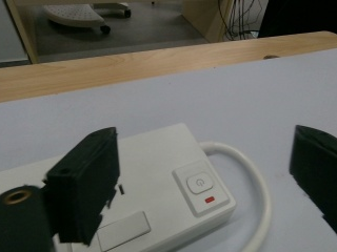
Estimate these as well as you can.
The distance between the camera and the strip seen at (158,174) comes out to 6.6 in.
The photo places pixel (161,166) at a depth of 6.8 in.
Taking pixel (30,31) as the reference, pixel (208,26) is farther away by 14.3 in.
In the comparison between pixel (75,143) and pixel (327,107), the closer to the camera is pixel (75,143).
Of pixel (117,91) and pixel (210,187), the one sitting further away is pixel (117,91).
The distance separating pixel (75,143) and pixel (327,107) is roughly 11.8 in.
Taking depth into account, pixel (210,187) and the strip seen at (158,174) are 1.5 in apart.
